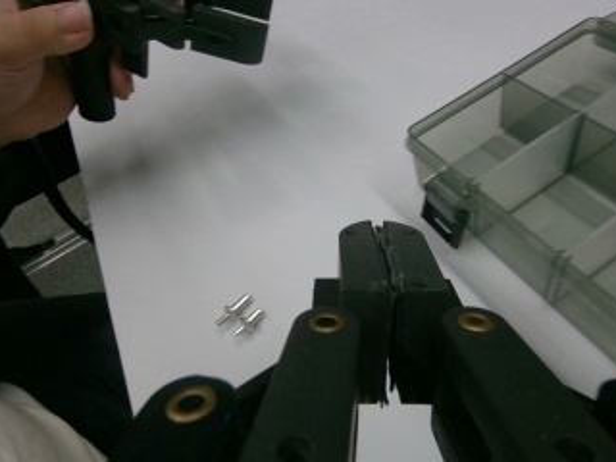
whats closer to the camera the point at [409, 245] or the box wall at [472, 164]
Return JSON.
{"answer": "point at [409, 245]"}
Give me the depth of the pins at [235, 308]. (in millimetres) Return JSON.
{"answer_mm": 221}
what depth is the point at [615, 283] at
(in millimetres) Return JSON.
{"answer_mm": 171}
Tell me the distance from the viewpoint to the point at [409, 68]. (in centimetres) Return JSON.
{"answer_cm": 30.7}
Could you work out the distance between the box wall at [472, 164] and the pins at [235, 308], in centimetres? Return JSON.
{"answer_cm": 15.4}
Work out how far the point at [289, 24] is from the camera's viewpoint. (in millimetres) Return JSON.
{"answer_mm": 402}
